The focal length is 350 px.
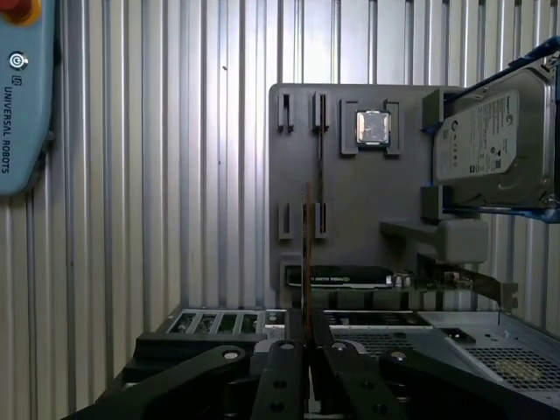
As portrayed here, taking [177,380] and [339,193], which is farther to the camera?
[339,193]

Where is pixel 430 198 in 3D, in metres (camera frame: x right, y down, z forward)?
(0.149, -0.016, 0.343)

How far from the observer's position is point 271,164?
35.6 cm

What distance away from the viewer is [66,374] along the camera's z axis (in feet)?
1.183

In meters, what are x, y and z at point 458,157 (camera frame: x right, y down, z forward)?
(0.161, -0.051, 0.312)

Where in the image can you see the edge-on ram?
(306,263)

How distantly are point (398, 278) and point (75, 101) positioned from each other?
0.360m

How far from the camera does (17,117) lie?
31.2 centimetres

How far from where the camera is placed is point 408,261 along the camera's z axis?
1.200ft

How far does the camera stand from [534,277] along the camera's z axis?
0.380m

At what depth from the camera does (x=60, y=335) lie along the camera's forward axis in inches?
14.13

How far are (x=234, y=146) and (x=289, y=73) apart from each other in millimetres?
96

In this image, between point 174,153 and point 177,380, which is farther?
point 174,153

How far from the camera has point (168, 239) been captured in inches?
14.15

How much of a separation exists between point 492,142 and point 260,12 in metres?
0.256

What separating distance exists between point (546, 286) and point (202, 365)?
429 millimetres

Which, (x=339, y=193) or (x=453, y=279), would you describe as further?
(x=339, y=193)

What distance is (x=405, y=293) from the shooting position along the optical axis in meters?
0.374
